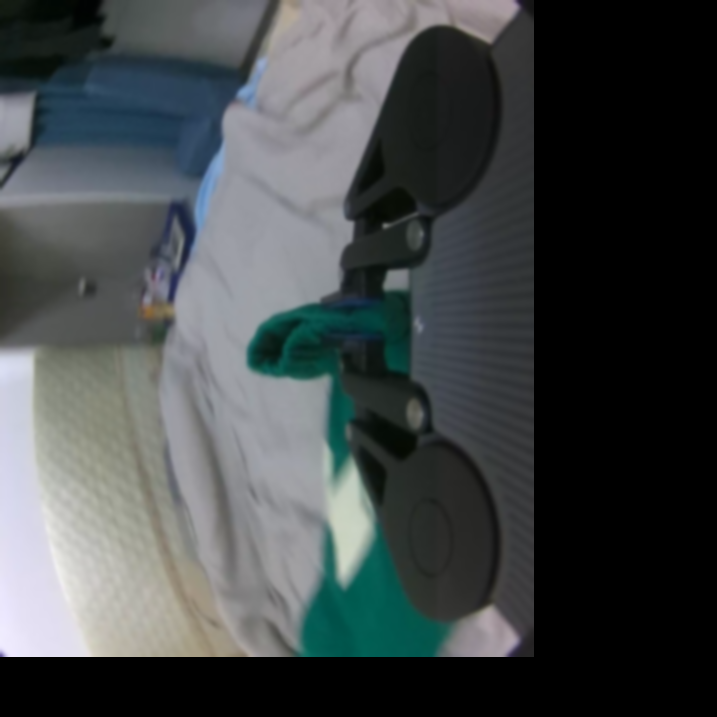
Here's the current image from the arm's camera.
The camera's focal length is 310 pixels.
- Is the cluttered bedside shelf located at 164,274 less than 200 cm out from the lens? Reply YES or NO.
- YES.
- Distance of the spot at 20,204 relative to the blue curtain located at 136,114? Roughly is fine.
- Approximately 84 cm.
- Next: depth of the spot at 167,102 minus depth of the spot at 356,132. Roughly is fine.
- Approximately 65 cm.
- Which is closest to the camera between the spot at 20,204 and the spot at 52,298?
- The spot at 20,204.
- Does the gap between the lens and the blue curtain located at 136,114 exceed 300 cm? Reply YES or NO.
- NO.
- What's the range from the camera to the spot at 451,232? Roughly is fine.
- Approximately 4 cm.
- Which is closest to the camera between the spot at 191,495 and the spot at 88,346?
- The spot at 191,495.
